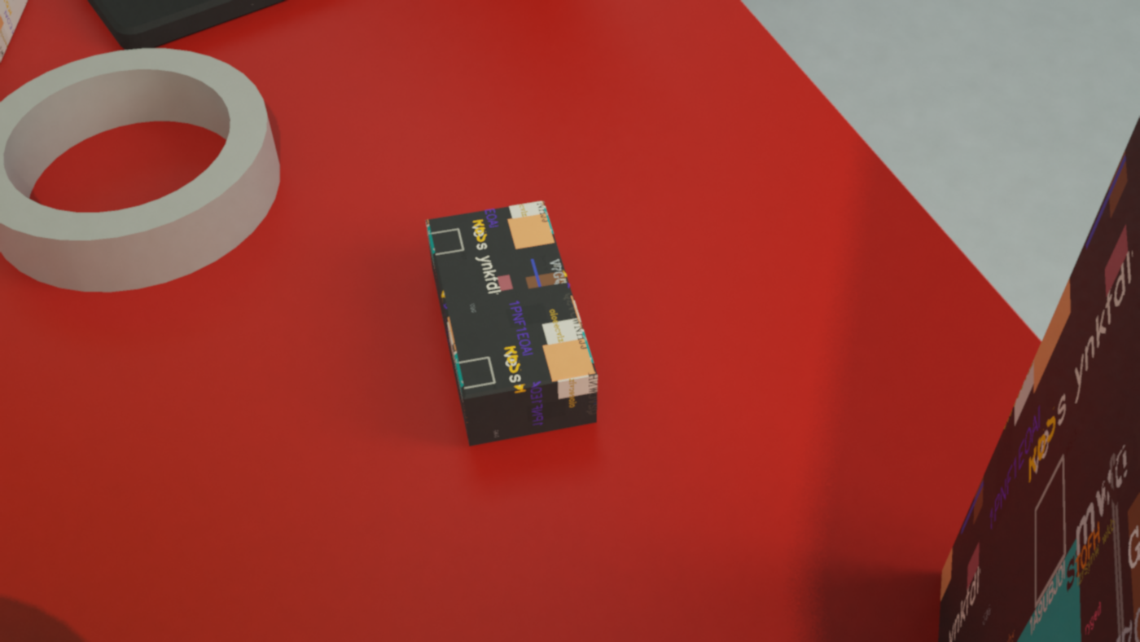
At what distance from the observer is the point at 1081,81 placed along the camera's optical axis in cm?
198.7

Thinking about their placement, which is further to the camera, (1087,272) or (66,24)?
(66,24)

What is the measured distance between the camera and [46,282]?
40.5cm

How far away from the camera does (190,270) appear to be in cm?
40.7

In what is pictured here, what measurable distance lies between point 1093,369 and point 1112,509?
34mm

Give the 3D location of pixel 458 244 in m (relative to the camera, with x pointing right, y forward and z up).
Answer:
(-0.035, 0.382, 0.024)

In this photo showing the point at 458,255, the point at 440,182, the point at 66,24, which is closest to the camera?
the point at 458,255

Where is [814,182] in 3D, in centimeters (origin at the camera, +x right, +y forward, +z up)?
(8.8, 43.6, 5.0)

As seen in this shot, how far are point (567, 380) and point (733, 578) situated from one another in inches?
2.81

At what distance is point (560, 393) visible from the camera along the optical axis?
350 millimetres

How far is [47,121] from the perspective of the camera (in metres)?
0.438

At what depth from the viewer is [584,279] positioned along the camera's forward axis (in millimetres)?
405

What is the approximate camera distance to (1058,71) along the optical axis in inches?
78.93

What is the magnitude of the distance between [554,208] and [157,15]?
0.621 feet

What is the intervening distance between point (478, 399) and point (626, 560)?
2.40 inches

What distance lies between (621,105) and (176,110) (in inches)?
6.61

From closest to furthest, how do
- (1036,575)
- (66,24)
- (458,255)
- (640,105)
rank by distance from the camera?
(1036,575), (458,255), (640,105), (66,24)

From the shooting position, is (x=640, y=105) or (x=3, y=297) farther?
(x=640, y=105)

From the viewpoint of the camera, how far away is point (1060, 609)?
20.5 cm

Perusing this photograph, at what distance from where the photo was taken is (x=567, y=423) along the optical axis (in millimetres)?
361

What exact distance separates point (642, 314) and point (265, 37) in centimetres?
21.2

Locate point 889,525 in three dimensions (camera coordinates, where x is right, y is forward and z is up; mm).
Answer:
(90, 341, -57)

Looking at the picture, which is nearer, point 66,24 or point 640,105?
point 640,105
